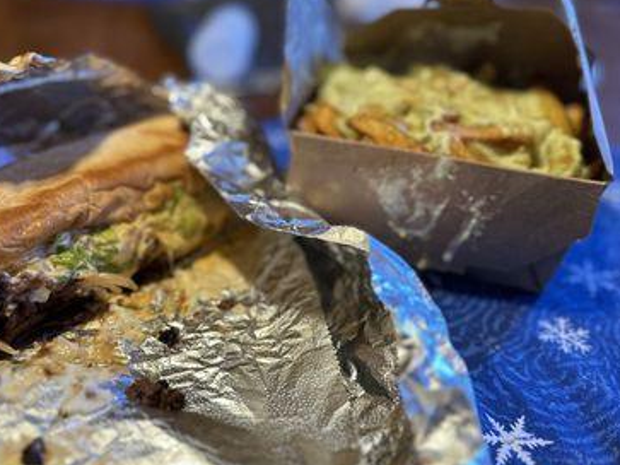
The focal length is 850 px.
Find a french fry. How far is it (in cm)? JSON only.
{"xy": [485, 134], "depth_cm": 43.2}
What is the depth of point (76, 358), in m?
0.395
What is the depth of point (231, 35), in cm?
60.8
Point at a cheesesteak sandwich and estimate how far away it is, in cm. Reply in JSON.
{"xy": [29, 240], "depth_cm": 40.2}
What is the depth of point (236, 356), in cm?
40.3
